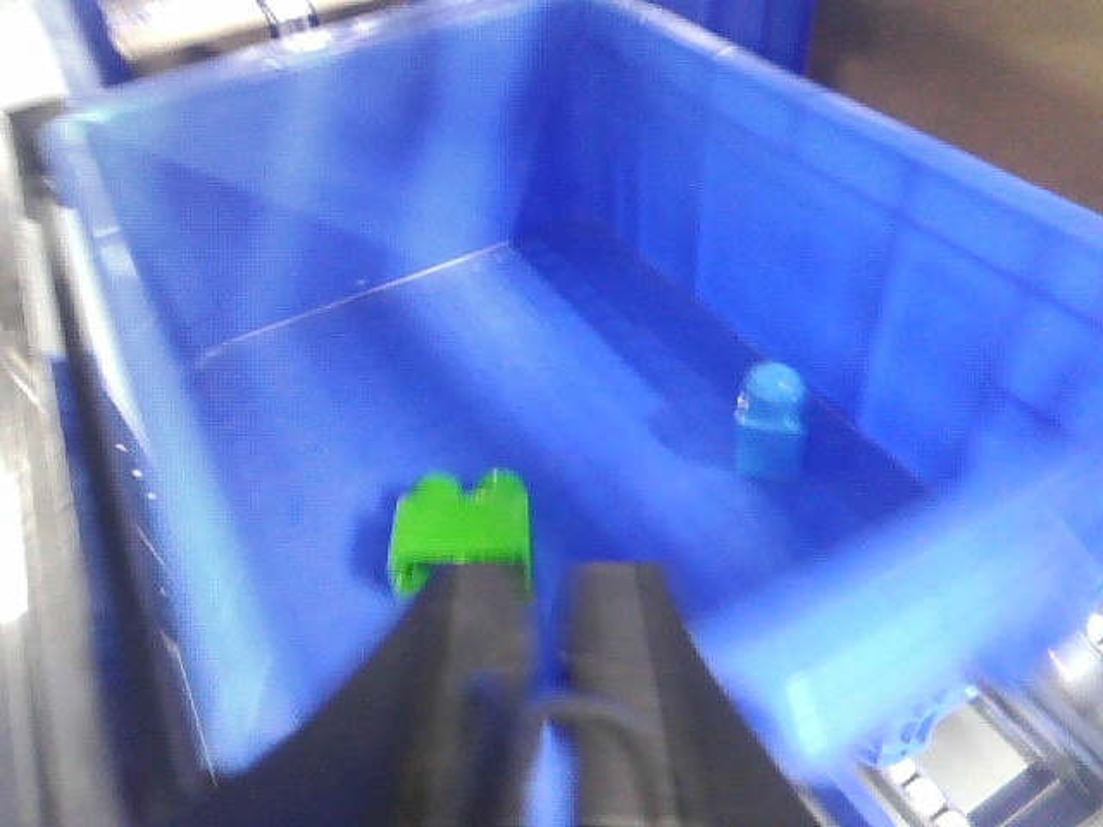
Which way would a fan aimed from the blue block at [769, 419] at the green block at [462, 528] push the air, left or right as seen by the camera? Left
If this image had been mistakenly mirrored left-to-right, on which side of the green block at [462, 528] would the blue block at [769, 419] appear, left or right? Left
